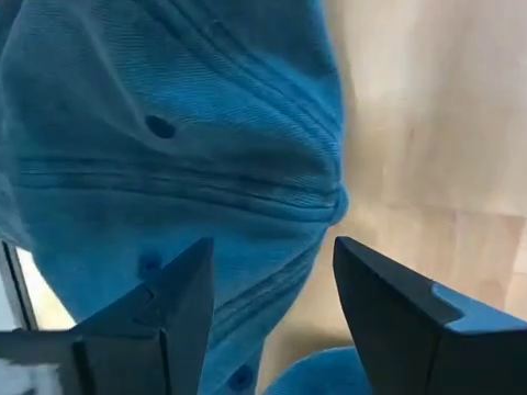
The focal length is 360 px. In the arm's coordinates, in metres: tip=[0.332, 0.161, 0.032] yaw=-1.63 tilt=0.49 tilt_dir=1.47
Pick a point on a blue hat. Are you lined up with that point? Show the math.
Blue hat: pixel (149, 154)
Going straight down, the gripper lands at: (301, 238)
Offset right in the image ≈ -0.052 m
Offset up in the image ≈ 0.026 m
Image right, in the arm's axes = (cos(yaw), sin(yaw)) = (cos(-1.63), sin(-1.63)) = (-0.059, -0.998)
Image up, in the arm's axes = (-sin(yaw), cos(yaw)) = (0.998, -0.059)
Move = offset right × image right + offset up × image up = -0.052 × (-0.059, -0.998) + 0.026 × (0.998, -0.059) = (0.029, 0.050) m
Goal = tip + move = (0.332, 0.161) + (0.029, 0.050) = (0.361, 0.211) m
Distance to move = √(0.029² + 0.050²) = 0.058 m
Lined up (within 0.02 m)? 0.058 ≥ 0.02, so no
